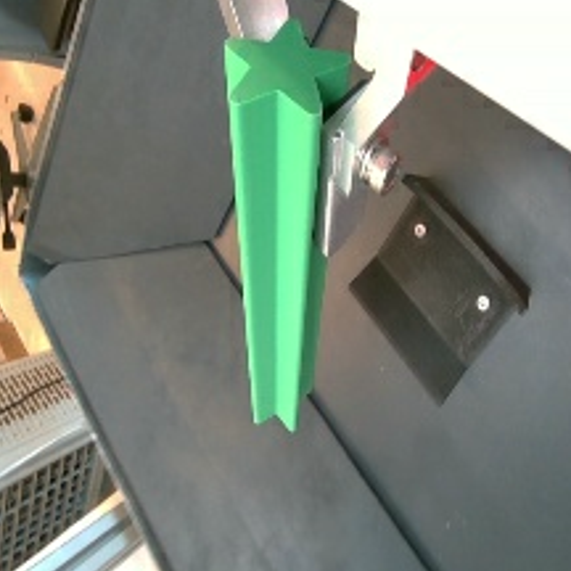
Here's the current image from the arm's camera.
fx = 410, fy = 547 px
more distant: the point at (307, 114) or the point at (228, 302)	point at (228, 302)
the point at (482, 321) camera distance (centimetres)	37.7
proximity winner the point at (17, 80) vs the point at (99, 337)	point at (99, 337)
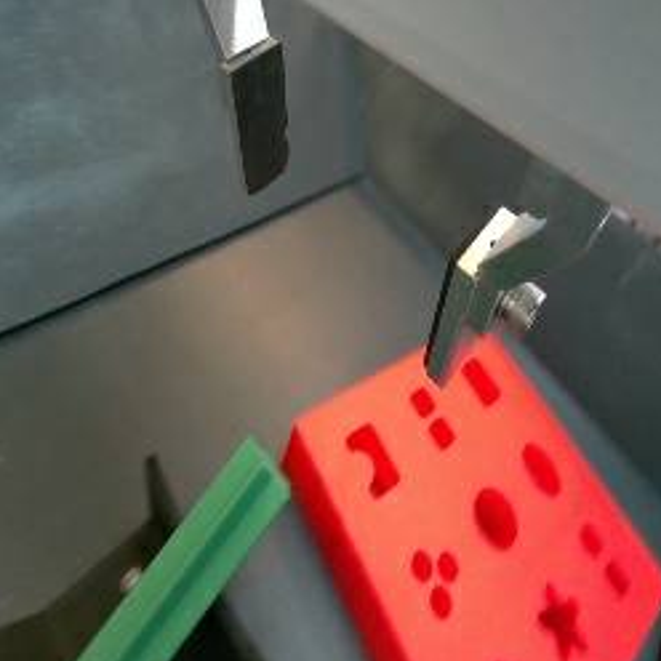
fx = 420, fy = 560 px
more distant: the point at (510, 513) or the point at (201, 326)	point at (201, 326)
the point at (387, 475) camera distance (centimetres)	32.5
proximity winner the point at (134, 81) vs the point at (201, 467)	point at (201, 467)
